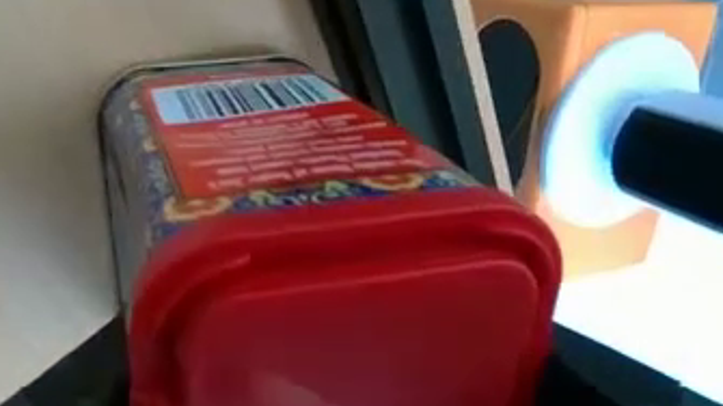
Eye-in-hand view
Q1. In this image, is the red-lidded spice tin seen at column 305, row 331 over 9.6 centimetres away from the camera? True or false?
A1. False

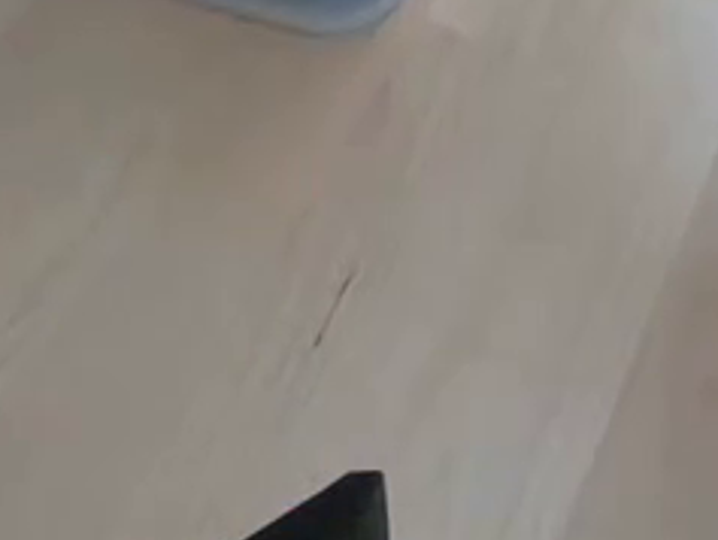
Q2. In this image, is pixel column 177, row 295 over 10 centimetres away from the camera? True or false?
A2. True

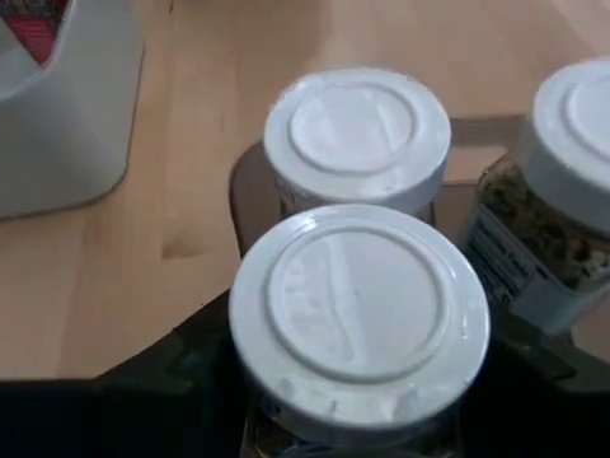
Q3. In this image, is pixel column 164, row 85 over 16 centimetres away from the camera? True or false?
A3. True

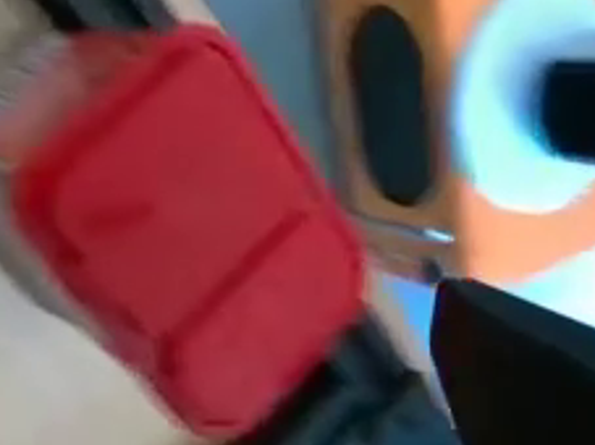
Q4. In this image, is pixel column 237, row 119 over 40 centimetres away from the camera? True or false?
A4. False

